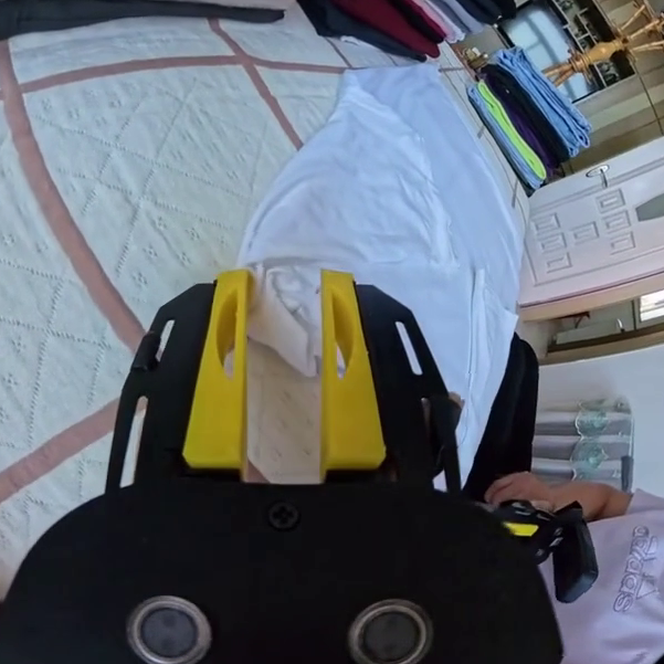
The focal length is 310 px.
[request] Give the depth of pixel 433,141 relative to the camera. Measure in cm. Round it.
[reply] 51 centimetres
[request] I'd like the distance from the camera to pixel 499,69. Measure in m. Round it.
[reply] 0.76 metres
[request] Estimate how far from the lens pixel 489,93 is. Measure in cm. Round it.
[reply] 86 centimetres
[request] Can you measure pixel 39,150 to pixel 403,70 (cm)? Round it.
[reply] 69 centimetres
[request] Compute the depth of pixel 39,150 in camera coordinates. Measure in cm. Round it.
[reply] 12 centimetres
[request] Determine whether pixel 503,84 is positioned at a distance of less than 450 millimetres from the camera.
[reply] no
